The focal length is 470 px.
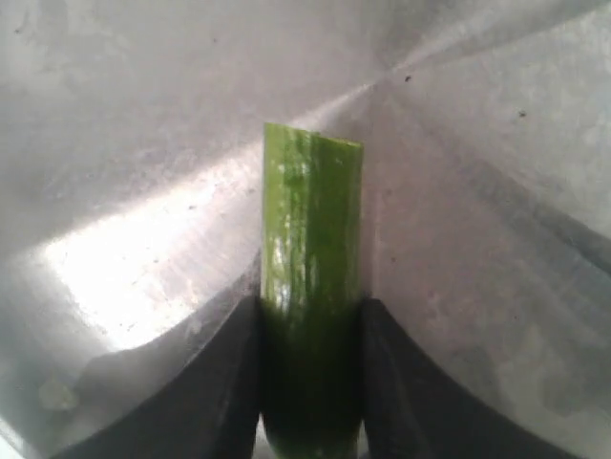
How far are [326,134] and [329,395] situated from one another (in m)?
0.067

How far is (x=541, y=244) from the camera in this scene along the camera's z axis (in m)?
0.129

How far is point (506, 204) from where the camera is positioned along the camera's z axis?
0.425 ft

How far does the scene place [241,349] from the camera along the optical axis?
0.297 ft

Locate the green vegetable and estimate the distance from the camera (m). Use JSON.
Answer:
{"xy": [312, 220], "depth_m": 0.103}

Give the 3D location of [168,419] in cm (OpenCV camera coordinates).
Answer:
(-2.0, 3.0, 6.8)

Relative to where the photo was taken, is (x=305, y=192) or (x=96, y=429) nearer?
(x=305, y=192)

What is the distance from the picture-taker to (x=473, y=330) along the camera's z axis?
0.128 metres

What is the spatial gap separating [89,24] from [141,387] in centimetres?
9.8

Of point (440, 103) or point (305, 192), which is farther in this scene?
point (440, 103)

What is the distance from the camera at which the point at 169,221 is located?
0.414ft

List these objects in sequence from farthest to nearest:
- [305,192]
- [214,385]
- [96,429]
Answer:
[96,429]
[305,192]
[214,385]

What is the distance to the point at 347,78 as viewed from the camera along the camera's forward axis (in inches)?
5.12

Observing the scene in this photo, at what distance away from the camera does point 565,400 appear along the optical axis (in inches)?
5.13

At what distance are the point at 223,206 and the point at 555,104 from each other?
0.314 ft

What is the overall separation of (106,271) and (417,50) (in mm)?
103

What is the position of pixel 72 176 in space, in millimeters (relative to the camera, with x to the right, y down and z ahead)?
(-62, -9, 127)

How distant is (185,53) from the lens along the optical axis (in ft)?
0.424
